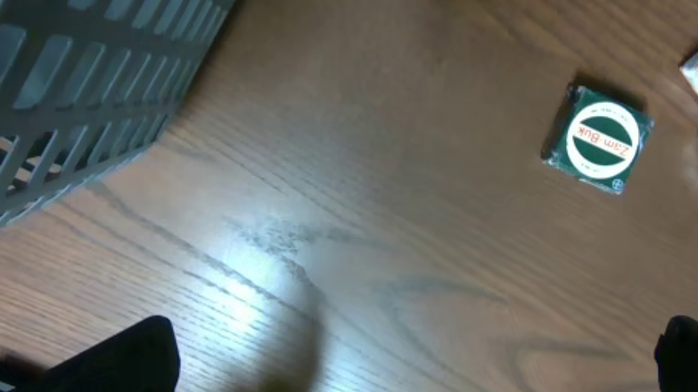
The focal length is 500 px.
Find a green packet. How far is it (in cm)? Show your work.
Location: (599, 141)
Endpoints: (562, 123), (637, 158)
Apparent size = √((637 - 562)² + (158 - 123)²) = 83 px
Physical size ≈ 6.3 cm
Depth = focal length · physical size / apparent size = 500 · 6.3 / 83 = 38.0 cm
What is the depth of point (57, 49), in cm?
16.1
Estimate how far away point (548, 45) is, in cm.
37.7
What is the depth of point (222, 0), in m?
0.314
